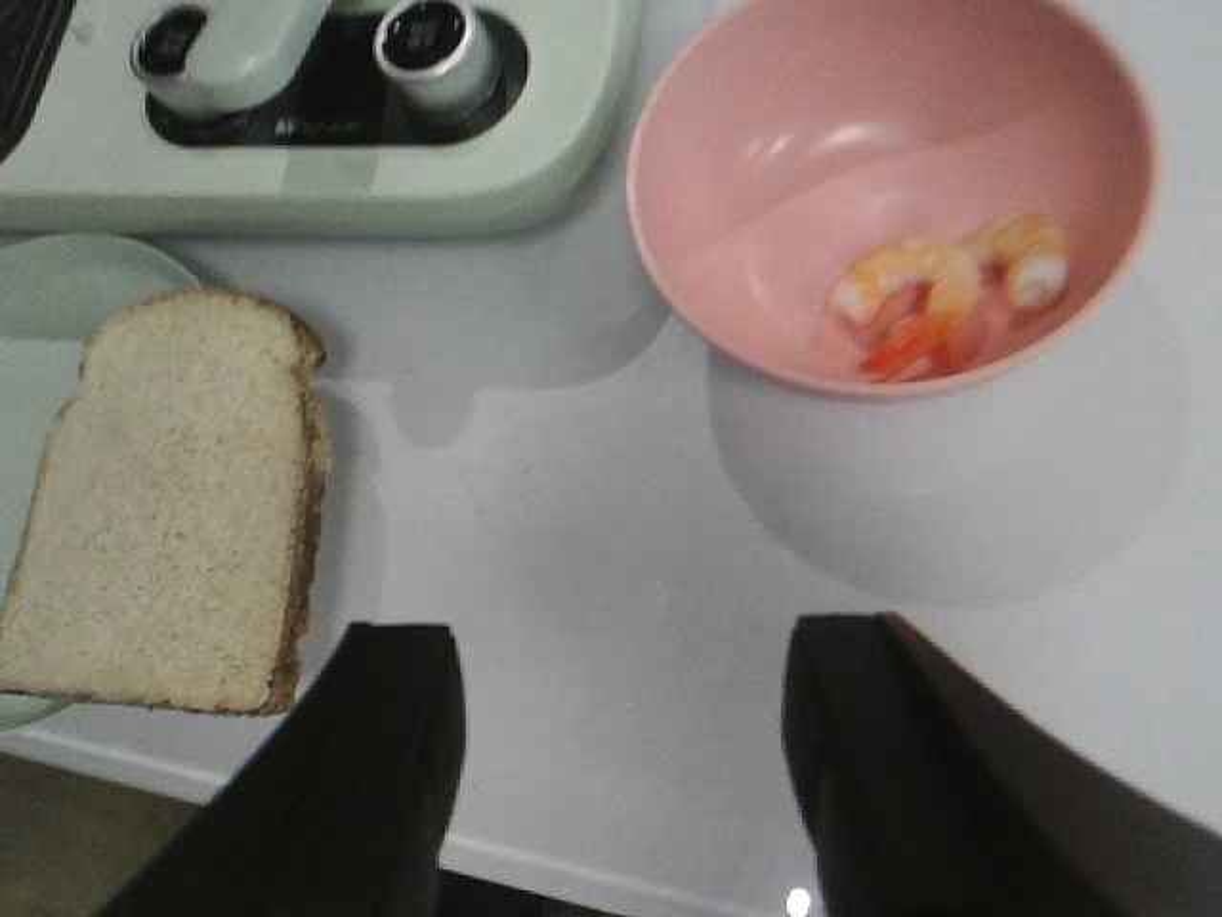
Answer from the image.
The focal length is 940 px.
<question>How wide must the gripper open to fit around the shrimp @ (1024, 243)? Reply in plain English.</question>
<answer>Something like 19 millimetres.</answer>
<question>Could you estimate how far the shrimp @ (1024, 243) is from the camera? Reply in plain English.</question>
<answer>Estimated at 268 millimetres.</answer>
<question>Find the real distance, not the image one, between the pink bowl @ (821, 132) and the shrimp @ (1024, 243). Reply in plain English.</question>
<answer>approx 73 millimetres</answer>
